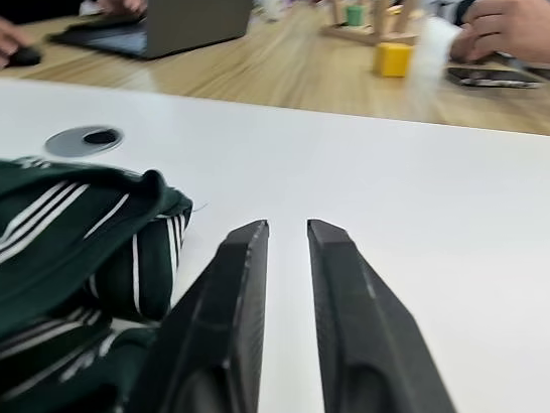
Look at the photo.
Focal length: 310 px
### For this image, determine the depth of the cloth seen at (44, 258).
0.138 m

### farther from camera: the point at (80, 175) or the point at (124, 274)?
The point at (80, 175)

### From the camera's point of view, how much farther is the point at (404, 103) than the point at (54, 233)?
0.237 m

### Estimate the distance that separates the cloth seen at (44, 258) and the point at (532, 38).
0.548 m

